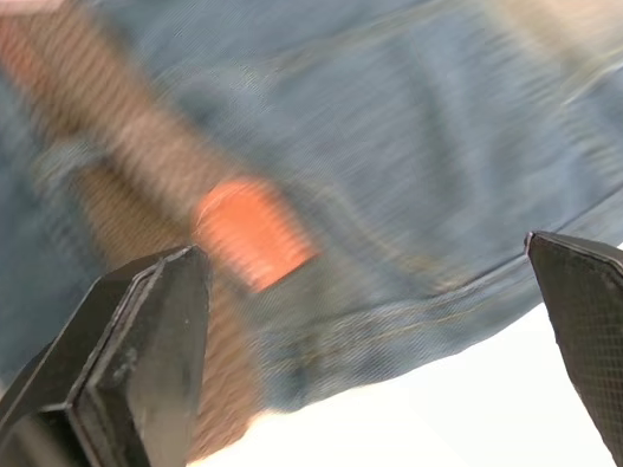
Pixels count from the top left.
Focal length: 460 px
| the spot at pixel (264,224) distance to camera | 178 millimeters |
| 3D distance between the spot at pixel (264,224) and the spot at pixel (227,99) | 71 millimeters |
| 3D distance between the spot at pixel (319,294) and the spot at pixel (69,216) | 94 millimeters |
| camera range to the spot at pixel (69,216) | 170 millimeters |
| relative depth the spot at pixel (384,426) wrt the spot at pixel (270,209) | -24 millimeters |
